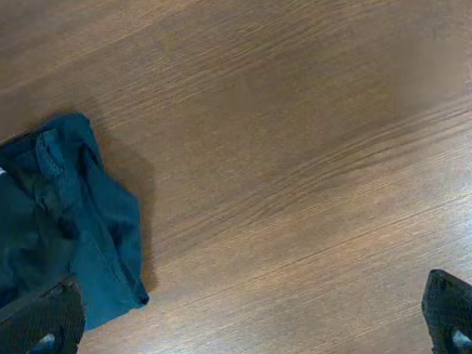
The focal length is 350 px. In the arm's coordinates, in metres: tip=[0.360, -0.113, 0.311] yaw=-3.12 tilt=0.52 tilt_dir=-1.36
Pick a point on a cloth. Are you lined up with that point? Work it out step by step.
Cloth: at (35, 230)
Spot straight below the gripper: (284, 209)
Gap right in the picture ≈ -0.274 m
Gap up in the picture ≈ -0.025 m
Picture right, in the arm's axes = (cos(yaw), sin(yaw)) = (cos(-3.12), sin(-3.12)) = (-1.000, -0.022)
Picture up, in the arm's axes = (-sin(yaw), cos(yaw)) = (0.022, -1.000)
Move = gap right × picture right + gap up × picture up = -0.274 × (-1.000, -0.022) + (-0.025) × (0.022, -1.000) = (0.273, 0.031) m
New position = tip + move = (0.360, -0.113) + (0.273, 0.031) = (0.633, -0.082) m
Length of the move = √(0.273² + 0.031²) = 0.275 m
Lined up (within 0.02 m)? 0.275 ≥ 0.02, so no
